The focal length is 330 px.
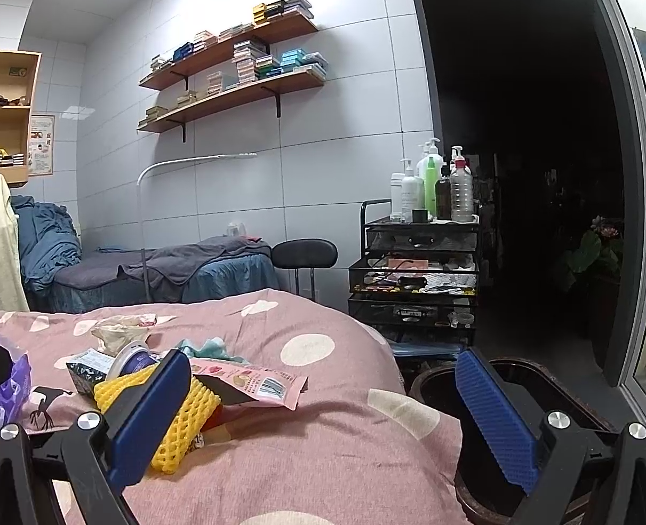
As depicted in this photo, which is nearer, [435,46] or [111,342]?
[111,342]

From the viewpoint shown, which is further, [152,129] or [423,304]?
[152,129]

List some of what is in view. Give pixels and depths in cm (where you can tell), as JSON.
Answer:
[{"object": "pink wrapper", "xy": [253, 382], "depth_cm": 28.3}, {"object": "black stool", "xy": [304, 254], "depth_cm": 145.3}, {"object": "massage bed", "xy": [167, 273], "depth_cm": 103.7}, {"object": "net", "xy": [178, 417]}, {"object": "dark bin", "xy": [484, 468], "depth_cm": 44.0}, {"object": "black trolley", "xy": [415, 284], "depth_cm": 76.4}]

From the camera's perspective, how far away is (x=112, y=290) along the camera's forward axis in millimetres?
1137

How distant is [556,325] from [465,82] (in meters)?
1.837

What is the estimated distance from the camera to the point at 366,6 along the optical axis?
1.215 m

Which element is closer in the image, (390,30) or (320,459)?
(320,459)

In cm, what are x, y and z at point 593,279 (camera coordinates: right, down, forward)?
(165.1, 11.0, 149.9)

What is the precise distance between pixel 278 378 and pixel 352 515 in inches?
6.41

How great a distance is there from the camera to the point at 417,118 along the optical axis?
1258 millimetres

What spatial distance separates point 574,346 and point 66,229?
375.6cm

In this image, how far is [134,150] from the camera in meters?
1.992

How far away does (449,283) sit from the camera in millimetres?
762

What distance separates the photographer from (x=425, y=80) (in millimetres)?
1207

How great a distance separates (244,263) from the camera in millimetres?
1285

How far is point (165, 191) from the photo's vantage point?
1.908 meters

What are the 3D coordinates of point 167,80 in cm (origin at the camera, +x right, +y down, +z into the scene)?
(-98.5, -115.3, 168.0)

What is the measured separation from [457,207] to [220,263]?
32.96 inches
